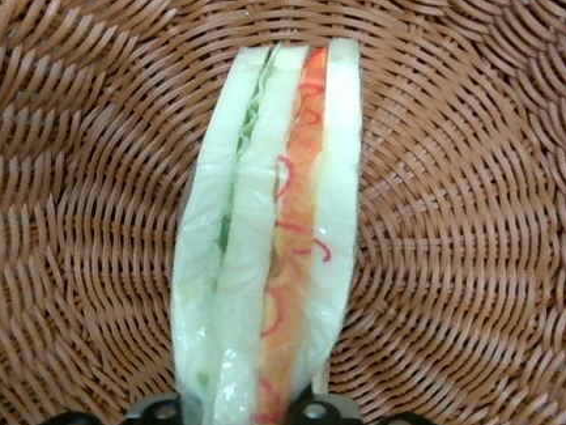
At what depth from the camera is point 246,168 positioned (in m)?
0.14

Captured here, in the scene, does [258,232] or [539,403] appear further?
[539,403]

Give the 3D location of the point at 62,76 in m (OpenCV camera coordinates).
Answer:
(-0.087, -0.053, 0.200)

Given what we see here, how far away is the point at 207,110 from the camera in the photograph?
0.21 m

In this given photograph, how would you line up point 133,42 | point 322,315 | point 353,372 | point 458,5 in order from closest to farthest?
point 322,315
point 458,5
point 133,42
point 353,372

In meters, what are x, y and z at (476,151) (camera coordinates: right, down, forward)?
(0.079, -0.025, 0.206)

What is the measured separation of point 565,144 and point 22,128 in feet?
0.70

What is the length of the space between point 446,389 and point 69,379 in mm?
170

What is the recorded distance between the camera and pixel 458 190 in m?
0.21

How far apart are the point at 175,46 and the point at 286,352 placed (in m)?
0.14

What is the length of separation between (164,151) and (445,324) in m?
0.14

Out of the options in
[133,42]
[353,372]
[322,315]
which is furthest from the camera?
[353,372]

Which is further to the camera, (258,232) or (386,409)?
(386,409)

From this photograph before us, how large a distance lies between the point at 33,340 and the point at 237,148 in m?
0.14

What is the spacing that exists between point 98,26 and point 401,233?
0.481 feet

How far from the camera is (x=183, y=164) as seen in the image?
0.717 ft

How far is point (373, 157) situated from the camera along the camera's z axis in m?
0.21

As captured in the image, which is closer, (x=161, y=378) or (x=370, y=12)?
(x=370, y=12)

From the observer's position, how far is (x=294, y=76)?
158 mm

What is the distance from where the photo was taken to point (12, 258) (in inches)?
8.47

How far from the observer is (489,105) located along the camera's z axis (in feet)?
0.66

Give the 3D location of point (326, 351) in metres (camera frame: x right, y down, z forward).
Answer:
(0.011, 0.036, 0.130)

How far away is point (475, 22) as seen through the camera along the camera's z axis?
19.1 cm
